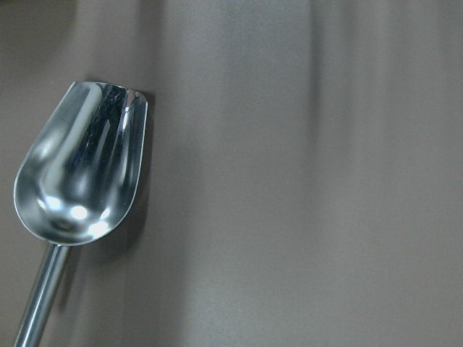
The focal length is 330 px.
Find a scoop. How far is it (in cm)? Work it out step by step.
Pixel: (76, 182)
Edge pixels: (15, 181), (103, 235)
Apparent span = √((103 - 15)² + (235 - 181)²) = 103 px
Physical span ≈ 7.9 cm
Distance from the camera = focal length × physical span / apparent span = 330 × 7.9 / 103 = 25.3 cm
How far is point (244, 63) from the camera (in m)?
0.311
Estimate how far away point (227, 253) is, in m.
0.306
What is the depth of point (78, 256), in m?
0.306
